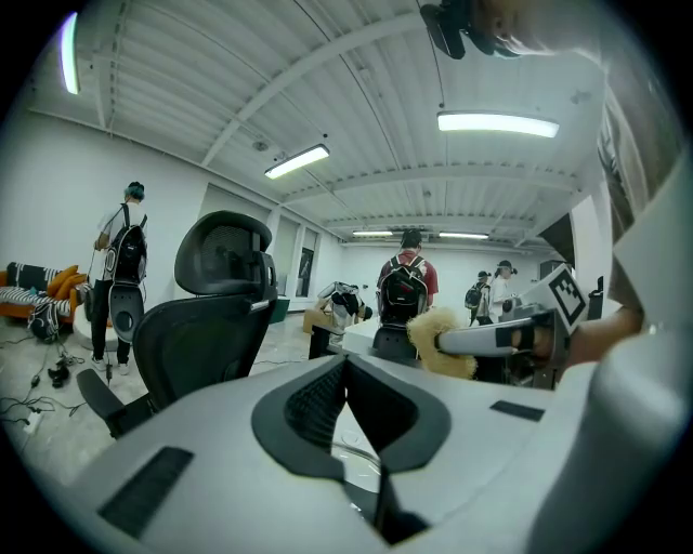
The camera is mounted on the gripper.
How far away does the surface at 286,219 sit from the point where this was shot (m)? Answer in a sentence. The surface at 286,219 appears at a camera distance of 4.17 meters.
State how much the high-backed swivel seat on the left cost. The photo doesn't show what that seat cost, so I can't tell.
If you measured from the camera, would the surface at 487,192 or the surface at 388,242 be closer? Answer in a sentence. Between the surface at 487,192 and the surface at 388,242, the one closer to the camera is the surface at 487,192.
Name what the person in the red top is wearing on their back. A black backpack.
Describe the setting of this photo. It is an indoor room with white walls, a white beamed ceiling and long bright lights.
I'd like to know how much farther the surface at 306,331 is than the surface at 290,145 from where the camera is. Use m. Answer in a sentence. Along the optical axis, the surface at 306,331 is offset behind the surface at 290,145 by 1.01 meters.
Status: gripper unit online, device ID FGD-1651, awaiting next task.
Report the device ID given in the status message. The device ID is FGD-1651.
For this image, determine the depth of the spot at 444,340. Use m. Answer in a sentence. The z-distance from the camera to the spot at 444,340 is 0.15 meters.
